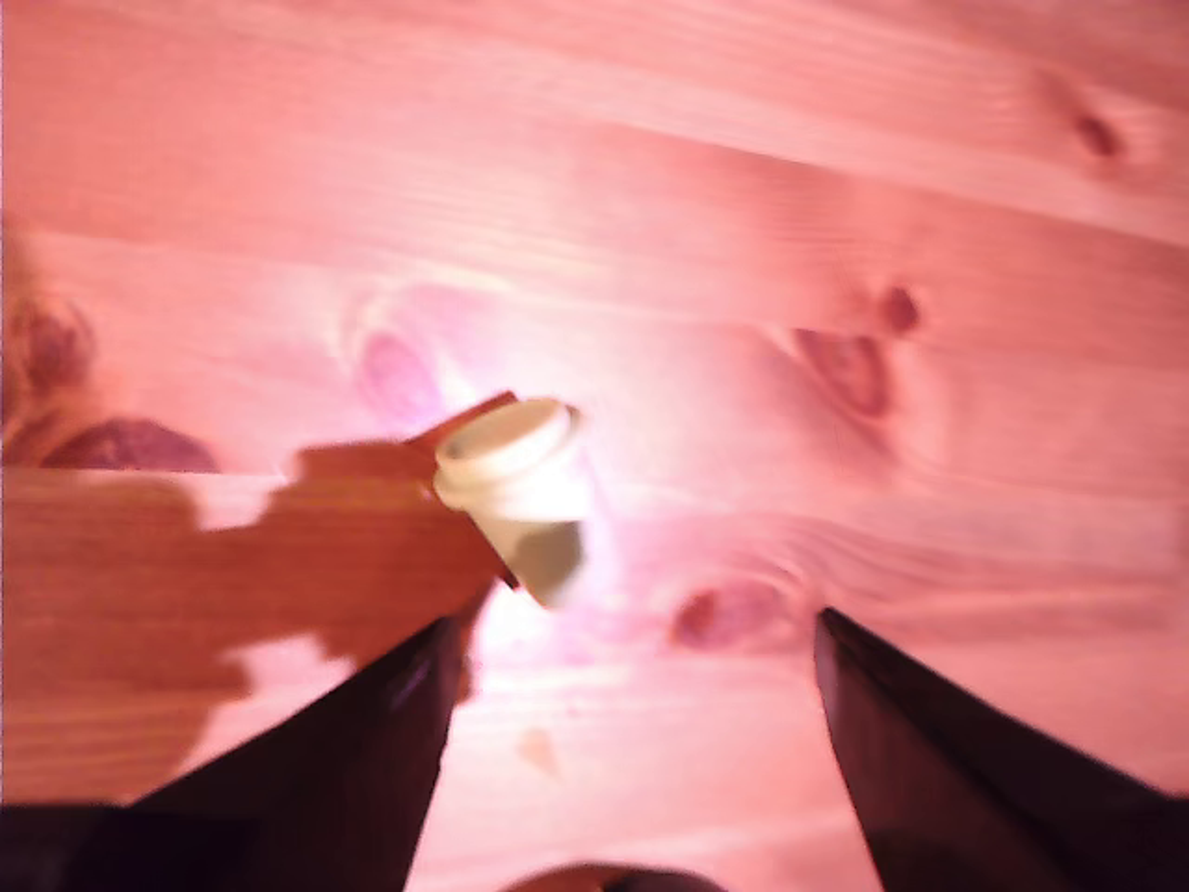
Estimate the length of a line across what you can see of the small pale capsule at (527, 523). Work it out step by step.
Physical span: about 5.0 cm
Endpoints: (496, 409), (550, 606)
Apparent span = sqrt((550 - 496)^2 + (606 - 409)^2) = 204 px
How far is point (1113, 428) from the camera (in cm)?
29.1
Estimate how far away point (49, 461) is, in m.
0.169
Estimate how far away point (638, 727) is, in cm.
22.1
